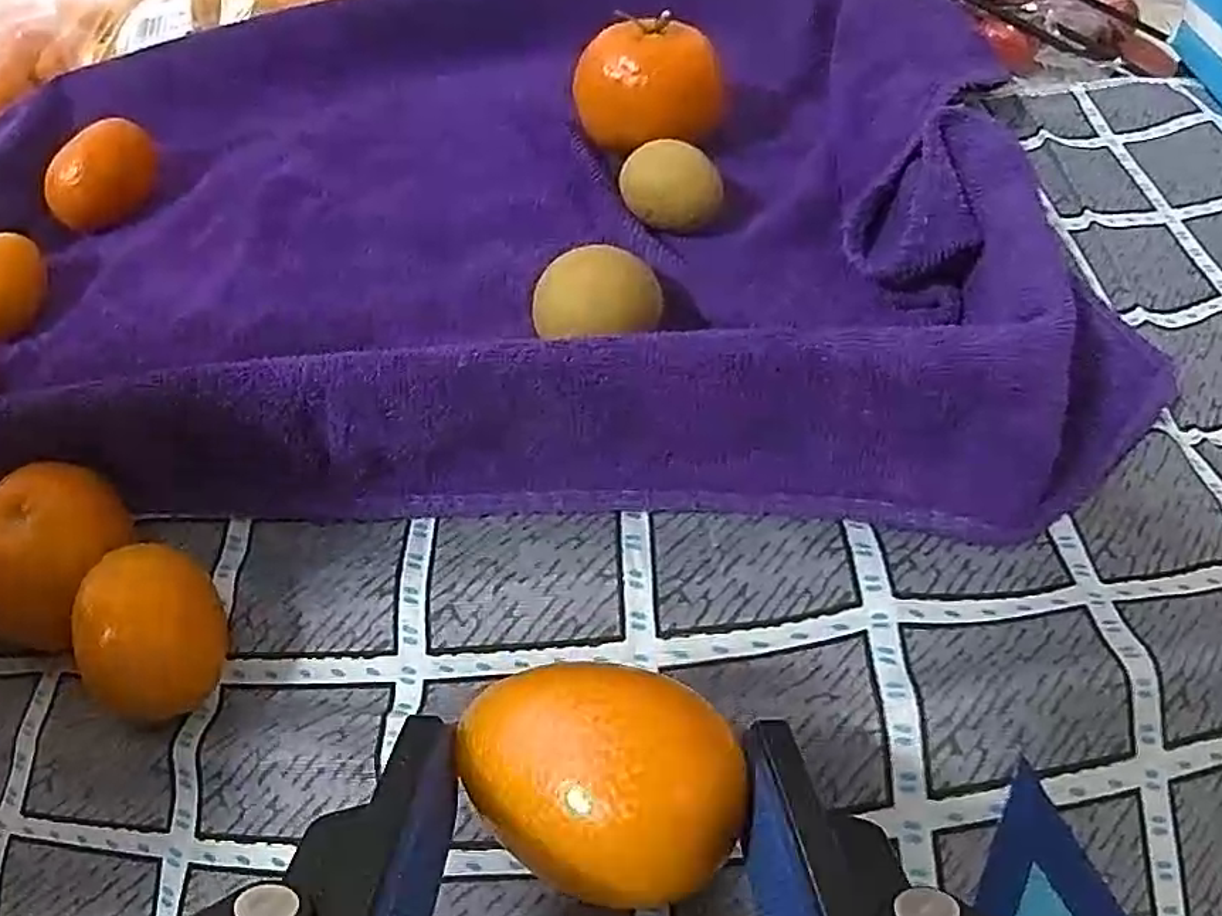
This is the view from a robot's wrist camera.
Question: If the picture stays fixed, which way must the frame move to put the purple towel at pixel [308, 333] in the centre, right or left?
Answer: Left.

Question: If you stood beside the camera facing the same way as the lens, which side is the purple towel at pixel [308, 333] on, right or left?
Answer: Left.

